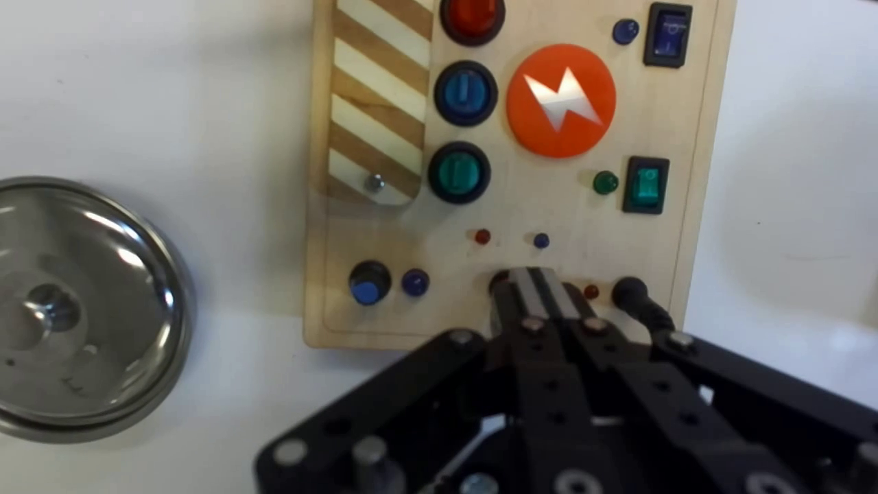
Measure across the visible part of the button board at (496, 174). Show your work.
Real size ≈ 14.8 cm
Endpoints: (309, 174), (707, 174)
Size in pixels = 707 - 309 = 398 px
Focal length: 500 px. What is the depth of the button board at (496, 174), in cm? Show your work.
Distance from the camera = focal length × real size / size in pixels = 500 × 14.8 / 398 = 18.6 cm
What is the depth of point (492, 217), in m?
0.188
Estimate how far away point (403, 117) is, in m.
0.174
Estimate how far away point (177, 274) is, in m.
0.187
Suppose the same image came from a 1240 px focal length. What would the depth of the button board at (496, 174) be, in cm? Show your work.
Distance from the camera = focal length × real size / size in pixels = 1240 × 14.8 / 398 = 46.1 cm
